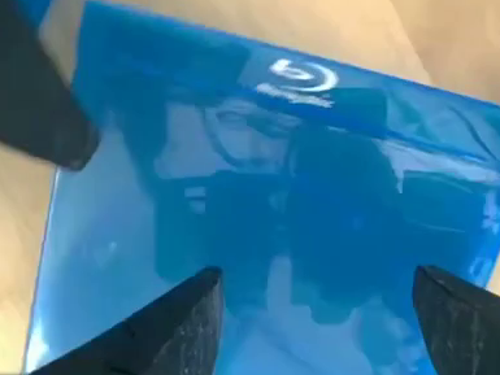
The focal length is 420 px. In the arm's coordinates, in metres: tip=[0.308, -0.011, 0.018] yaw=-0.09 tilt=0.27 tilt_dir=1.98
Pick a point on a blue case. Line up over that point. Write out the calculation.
Blue case: pixel (291, 219)
Spot straight below the gripper: (320, 269)
Offset right in the picture ≈ -0.009 m
Offset up in the picture ≈ 0.016 m
Picture right, in the arm's axes = (cos(yaw), sin(yaw)) = (cos(-0.09), sin(-0.09)) = (0.996, -0.090)
Picture up, in the arm's axes = (-sin(yaw), cos(yaw)) = (0.090, 0.996)
Move = offset right × picture right + offset up × picture up = -0.009 × (0.996, -0.090) + 0.016 × (0.090, 0.996) = (-0.008, 0.017) m
Goal = tip + move = (0.308, -0.011) + (-0.008, 0.017) = (0.300, 0.006) m
Length of the move = √((-0.008)² + 0.017²) = 0.019 m
Lined up before moving (within 0.02 m)? 0.019 < 0.02, so yes
